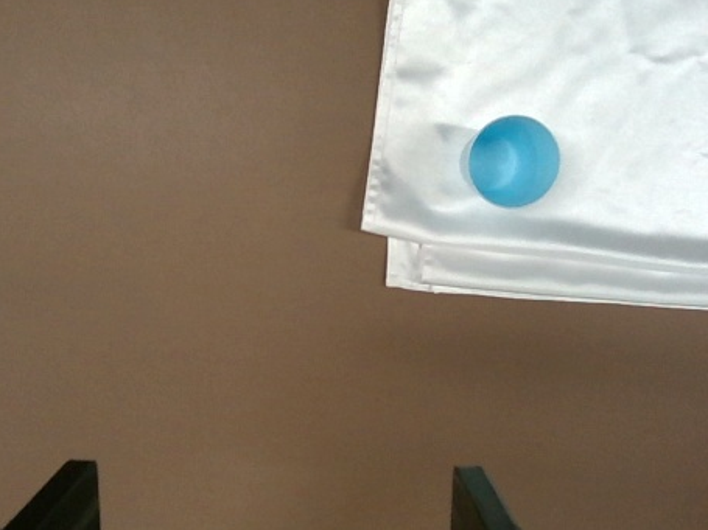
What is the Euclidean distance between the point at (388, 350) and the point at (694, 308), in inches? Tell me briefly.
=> The real-world distance between the point at (388, 350) and the point at (694, 308) is approximately 11.9 in.
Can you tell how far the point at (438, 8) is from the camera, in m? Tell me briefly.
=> The range from the camera to the point at (438, 8) is 0.556 m.
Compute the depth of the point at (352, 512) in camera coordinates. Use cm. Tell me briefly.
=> Relative to the camera, the point at (352, 512) sits at a depth of 63.5 cm.
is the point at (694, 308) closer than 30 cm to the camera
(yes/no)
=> No.
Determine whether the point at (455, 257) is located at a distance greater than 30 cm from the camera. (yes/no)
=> Yes.
